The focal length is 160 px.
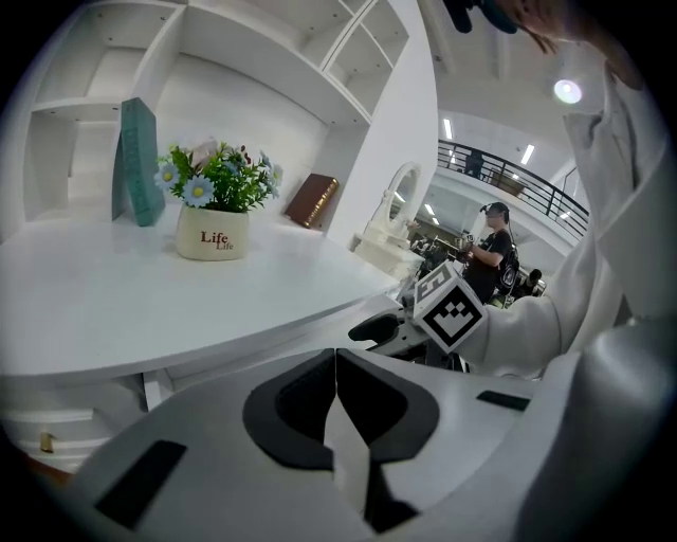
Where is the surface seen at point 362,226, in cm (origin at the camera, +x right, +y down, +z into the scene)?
(22.0, -36.9, 124.3)

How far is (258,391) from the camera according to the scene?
5.5 cm

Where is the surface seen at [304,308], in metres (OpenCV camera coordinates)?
(-0.042, 0.050, 0.213)

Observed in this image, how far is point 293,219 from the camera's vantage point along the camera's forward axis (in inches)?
24.79

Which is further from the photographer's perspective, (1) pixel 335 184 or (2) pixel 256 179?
(1) pixel 335 184

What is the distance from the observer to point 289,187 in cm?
65.3

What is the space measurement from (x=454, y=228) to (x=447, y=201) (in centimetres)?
67.5

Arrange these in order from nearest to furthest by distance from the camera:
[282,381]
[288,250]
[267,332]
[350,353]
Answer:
[282,381] < [350,353] < [267,332] < [288,250]

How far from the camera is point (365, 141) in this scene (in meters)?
0.516

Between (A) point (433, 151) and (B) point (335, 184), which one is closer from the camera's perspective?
(B) point (335, 184)

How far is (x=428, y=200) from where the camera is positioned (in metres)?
3.594

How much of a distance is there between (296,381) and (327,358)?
2.8 centimetres

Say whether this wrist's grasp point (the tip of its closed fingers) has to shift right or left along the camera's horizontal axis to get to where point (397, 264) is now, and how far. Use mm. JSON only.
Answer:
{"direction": "right", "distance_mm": 426}

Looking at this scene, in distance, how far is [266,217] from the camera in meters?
0.551

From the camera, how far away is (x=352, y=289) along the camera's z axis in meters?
0.332

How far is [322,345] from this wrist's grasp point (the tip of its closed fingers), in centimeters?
23.9

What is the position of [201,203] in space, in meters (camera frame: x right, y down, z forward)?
(-0.150, -0.077, 0.141)

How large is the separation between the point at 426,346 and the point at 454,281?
0.081 metres

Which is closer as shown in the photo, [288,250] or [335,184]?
[288,250]

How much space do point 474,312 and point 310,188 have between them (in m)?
0.664

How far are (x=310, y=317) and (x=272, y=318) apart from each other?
2.15 inches

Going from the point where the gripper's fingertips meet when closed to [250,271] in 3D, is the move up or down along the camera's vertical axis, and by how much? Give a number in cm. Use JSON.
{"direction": "up", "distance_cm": 5.4}

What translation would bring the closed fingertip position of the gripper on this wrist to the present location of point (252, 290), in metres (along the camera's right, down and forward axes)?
(-0.119, -0.028, 0.091)

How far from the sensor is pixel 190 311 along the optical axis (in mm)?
128

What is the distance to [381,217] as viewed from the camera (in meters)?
1.303

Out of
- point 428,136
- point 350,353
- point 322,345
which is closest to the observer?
point 350,353
